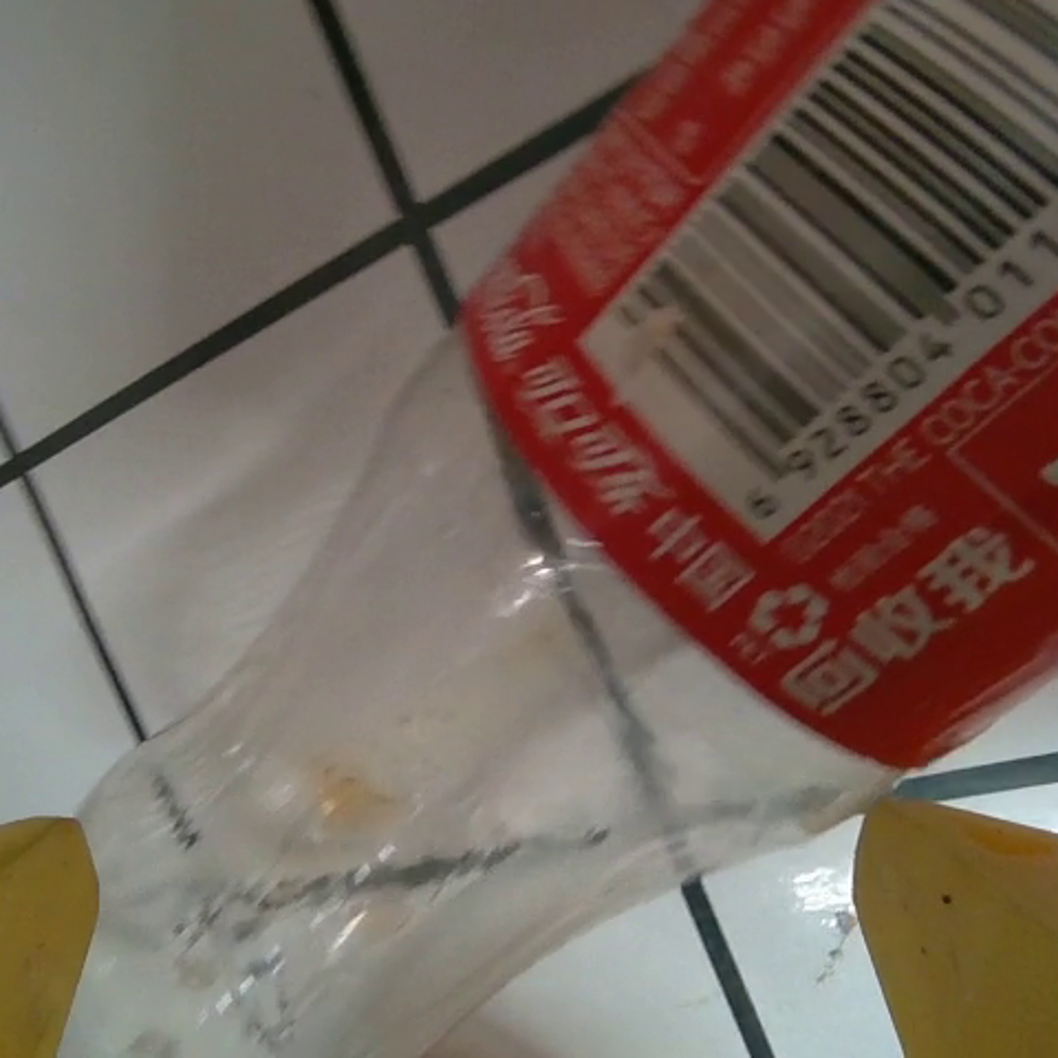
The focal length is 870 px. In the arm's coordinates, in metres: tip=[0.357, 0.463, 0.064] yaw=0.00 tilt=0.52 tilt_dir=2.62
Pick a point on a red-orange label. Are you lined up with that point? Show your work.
Red-orange label: pixel (752, 395)
Going straight down, the gripper lands at: (593, 714)
Offset right in the image ≈ 0.028 m
Offset up in the image ≈ 0.050 m
Image right, in the arm's axes = (cos(yaw), sin(yaw)) = (cos(0.00), sin(0.00)) = (1.000, 0.000)
Image up, in the arm's axes = (-sin(yaw), cos(yaw)) = (0.000, 1.000)
Move = offset right · image right + offset up · image up = 0.028 · (1.000, 0.000) + 0.050 · (0.000, 1.000) = (0.028, 0.050) m
Goal = tip + move = (0.357, 0.463) + (0.028, 0.050) = (0.385, 0.513) m
Length of the move = √(0.028² + 0.050²) = 0.057 m
Lined up (within 0.02 m)? 0.057 ≥ 0.02, so no
